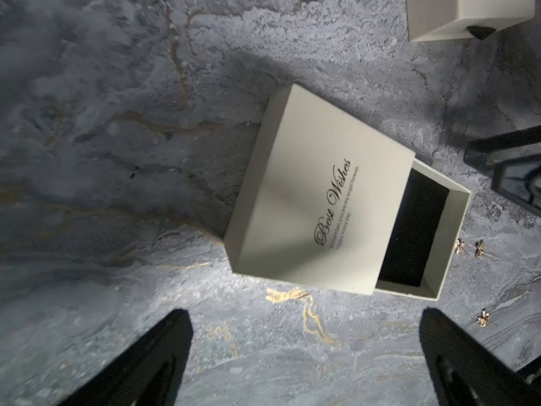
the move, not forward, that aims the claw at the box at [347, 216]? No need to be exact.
right by 2cm, up by 2cm
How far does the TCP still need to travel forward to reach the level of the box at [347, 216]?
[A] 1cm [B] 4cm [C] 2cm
B
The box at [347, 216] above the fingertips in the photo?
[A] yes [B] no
A
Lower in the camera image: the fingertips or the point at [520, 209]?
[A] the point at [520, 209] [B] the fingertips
B
